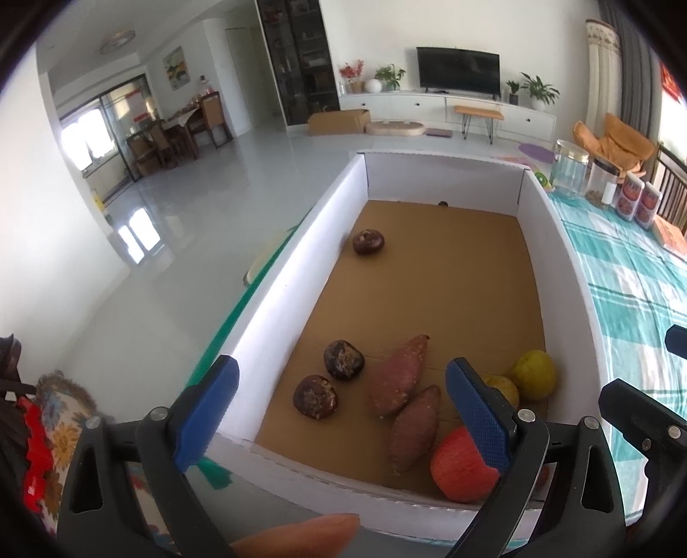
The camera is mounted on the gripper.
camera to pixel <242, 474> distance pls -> 12.6 cm
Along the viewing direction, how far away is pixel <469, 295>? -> 30.4 cm
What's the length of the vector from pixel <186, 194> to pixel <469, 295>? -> 281.4 cm
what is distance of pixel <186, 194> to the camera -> 229.7 cm
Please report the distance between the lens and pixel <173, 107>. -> 318.5 cm
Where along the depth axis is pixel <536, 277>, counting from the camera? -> 29.6 cm
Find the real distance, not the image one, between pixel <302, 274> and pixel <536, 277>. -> 31.4 cm
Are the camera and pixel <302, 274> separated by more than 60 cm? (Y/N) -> N
